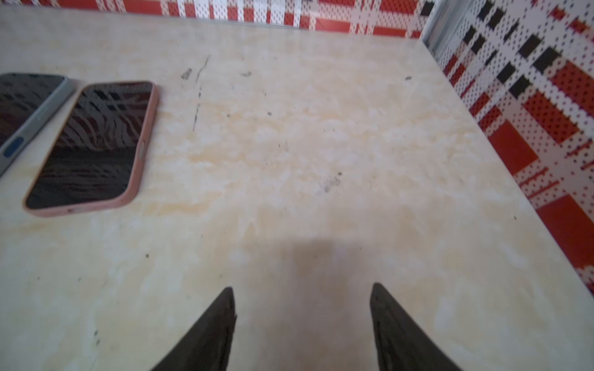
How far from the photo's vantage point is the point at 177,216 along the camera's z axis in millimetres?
172

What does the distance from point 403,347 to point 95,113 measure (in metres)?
0.31

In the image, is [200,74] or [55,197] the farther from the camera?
[200,74]

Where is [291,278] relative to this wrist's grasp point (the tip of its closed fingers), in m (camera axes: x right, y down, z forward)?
(-0.006, 0.017, 0.059)

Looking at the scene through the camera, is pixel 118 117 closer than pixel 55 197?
No

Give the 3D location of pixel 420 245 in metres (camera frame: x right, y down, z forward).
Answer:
(0.100, 0.050, 0.175)

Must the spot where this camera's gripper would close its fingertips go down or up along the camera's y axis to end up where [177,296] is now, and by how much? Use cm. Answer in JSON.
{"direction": "down", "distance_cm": 2.3}

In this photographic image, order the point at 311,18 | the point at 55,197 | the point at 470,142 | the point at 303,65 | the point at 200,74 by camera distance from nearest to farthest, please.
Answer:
the point at 55,197 → the point at 470,142 → the point at 200,74 → the point at 303,65 → the point at 311,18

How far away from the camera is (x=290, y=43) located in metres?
0.34

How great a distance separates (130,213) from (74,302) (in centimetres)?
6.1

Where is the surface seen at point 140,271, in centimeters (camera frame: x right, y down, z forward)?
(-11.5, 6.1, 14.9)

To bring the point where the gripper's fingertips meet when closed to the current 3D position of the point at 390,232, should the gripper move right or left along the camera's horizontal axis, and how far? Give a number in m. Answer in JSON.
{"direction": "right", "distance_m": 0.078}

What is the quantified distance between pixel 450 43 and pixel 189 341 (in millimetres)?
547

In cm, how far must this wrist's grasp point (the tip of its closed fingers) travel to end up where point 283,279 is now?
6.2

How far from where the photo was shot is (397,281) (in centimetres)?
15.9

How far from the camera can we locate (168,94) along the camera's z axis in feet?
0.82

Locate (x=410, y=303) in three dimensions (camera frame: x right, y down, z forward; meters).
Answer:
(0.079, 0.083, 0.151)

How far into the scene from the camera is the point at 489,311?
0.500 feet

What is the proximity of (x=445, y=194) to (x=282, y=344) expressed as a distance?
18.9cm

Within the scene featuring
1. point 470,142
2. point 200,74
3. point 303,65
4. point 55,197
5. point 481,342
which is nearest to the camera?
point 481,342

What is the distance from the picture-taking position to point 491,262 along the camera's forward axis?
17.2cm

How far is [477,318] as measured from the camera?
150mm

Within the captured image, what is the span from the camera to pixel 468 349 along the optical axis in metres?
0.14

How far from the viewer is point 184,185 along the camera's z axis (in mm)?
188

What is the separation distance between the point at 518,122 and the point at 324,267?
0.33 metres

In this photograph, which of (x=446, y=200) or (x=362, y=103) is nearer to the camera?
(x=446, y=200)

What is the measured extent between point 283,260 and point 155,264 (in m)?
0.09
